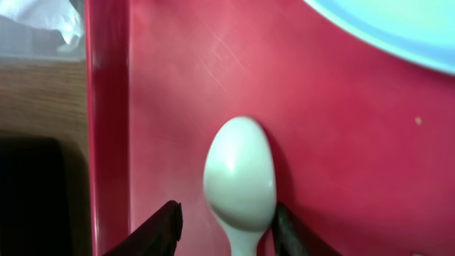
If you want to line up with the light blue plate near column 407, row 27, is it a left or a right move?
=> Right
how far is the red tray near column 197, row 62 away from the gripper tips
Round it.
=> Approx. 7 cm
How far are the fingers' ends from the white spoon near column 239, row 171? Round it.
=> Approx. 2 cm
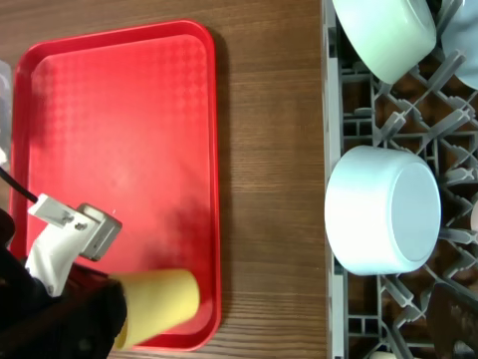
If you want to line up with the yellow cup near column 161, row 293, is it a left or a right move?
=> Left
